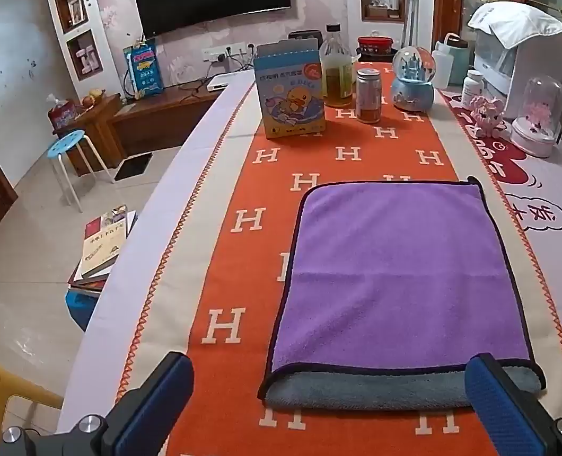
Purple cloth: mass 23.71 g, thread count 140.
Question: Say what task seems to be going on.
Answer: It looks like the purple cloth is being folded or spread out on the table.

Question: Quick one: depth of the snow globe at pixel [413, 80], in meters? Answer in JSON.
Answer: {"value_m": 0.638}

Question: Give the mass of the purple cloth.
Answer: 23.71 g

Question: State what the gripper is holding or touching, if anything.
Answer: The gripper doesn't appear to be holding anything; its fingers are open near the close edge of the purple cloth.

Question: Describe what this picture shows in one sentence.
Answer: A purple cloth with dark edging lies on a long table with an orange H-patterned cover, with a box, a bottle and other items at the far end and two gripper fingers in the foreground.

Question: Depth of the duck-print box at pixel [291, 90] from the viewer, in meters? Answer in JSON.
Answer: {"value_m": 0.580}

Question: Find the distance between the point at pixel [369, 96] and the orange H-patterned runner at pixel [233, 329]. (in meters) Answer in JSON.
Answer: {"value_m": 0.518}

